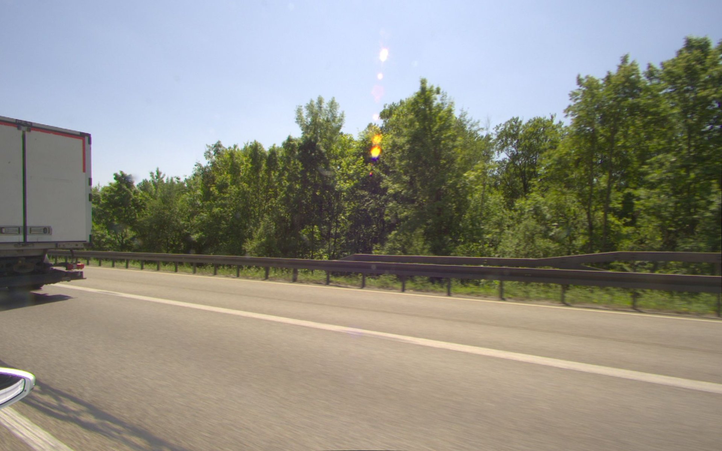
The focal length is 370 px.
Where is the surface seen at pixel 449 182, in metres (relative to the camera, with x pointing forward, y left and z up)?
(16.07, -3.84, 2.08)

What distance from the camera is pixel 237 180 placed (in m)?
24.7

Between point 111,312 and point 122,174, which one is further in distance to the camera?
point 122,174

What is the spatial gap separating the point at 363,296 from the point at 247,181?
18.9m

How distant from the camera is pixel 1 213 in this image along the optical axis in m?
7.53

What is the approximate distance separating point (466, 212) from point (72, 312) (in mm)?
18289

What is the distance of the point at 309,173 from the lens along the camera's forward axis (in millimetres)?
22214

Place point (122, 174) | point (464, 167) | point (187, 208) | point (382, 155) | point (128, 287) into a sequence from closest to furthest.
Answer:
1. point (128, 287)
2. point (464, 167)
3. point (382, 155)
4. point (187, 208)
5. point (122, 174)

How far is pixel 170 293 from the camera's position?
944 cm

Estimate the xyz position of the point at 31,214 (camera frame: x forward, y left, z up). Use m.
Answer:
(7.50, 6.71, 0.35)

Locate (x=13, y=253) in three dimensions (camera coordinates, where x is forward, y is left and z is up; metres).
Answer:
(7.93, 7.48, -0.43)

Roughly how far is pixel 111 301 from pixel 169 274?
5.81 metres

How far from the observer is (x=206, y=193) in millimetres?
33280

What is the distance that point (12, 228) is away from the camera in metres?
7.77

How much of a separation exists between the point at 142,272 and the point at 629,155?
21.4m

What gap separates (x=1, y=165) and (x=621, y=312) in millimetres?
12716

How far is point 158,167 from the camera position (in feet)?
93.4

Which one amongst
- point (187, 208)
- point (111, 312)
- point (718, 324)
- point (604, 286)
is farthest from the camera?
point (187, 208)

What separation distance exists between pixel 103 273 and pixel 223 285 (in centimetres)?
689

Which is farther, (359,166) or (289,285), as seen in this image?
(359,166)

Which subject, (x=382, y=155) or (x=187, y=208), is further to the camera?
(x=187, y=208)

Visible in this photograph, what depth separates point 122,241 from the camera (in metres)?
32.6

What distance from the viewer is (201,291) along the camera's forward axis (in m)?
9.83
